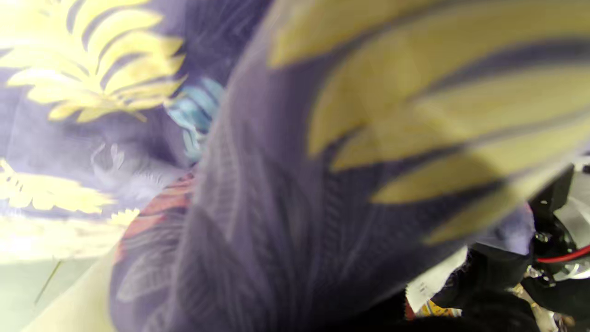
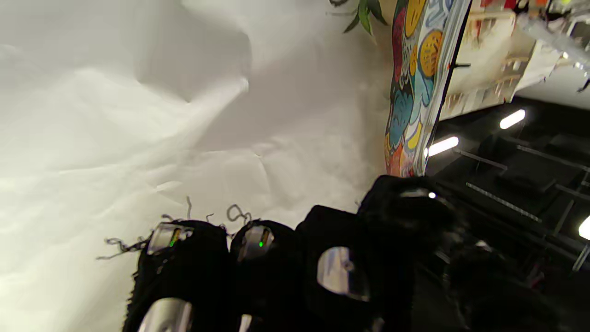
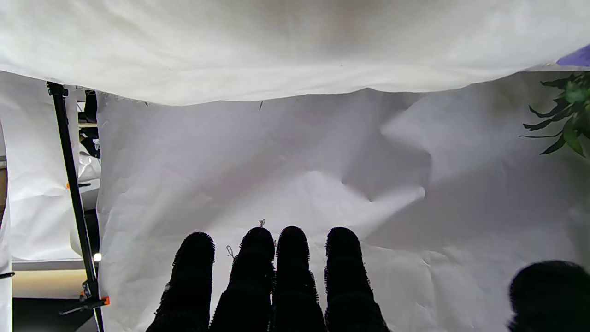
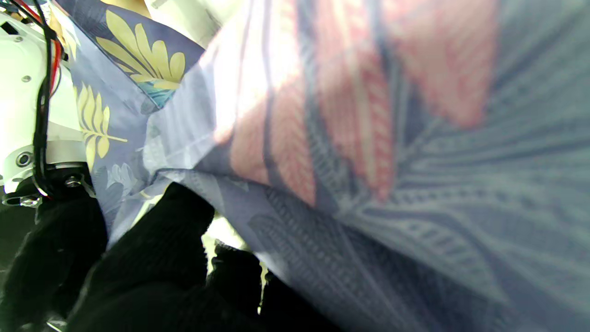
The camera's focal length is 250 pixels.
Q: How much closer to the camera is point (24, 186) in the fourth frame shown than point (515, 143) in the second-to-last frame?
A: 61.4 centimetres.
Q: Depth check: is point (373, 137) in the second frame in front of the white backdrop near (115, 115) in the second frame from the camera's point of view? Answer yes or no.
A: No.
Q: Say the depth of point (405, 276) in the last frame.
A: About 6.2 centimetres.
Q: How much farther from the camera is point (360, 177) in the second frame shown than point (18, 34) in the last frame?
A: 84.8 centimetres.
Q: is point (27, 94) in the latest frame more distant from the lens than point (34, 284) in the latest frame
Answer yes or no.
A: Yes.
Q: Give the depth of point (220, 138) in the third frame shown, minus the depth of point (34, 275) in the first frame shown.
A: 22.0 centimetres.
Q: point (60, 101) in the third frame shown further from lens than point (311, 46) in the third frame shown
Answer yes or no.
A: Yes.
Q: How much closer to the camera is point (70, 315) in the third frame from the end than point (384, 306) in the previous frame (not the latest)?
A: 15.9 centimetres.
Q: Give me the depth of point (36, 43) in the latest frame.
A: About 20.7 centimetres.
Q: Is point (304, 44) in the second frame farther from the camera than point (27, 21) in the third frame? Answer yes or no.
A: Yes.
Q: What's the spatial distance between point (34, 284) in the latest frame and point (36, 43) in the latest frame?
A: About 19.7 centimetres.
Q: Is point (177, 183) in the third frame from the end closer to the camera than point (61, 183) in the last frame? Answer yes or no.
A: No.
